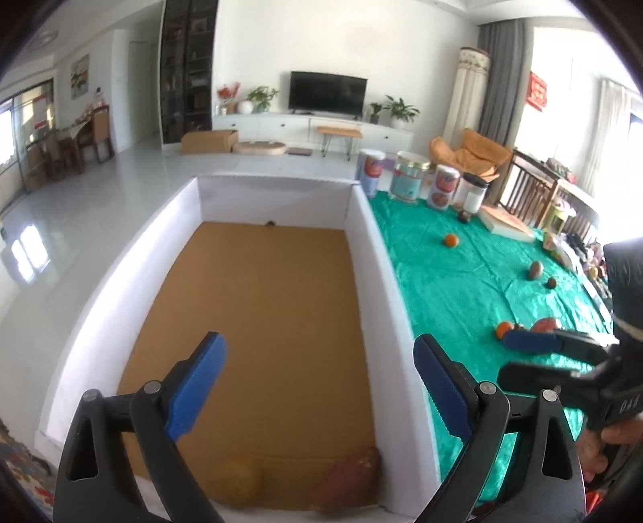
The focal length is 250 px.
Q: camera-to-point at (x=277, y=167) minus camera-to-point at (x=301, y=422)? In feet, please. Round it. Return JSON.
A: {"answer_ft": 6}
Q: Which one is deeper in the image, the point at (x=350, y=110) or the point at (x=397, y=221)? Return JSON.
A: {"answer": "point at (x=350, y=110)"}
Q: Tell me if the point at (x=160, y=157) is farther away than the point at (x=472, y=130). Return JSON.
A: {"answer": true}
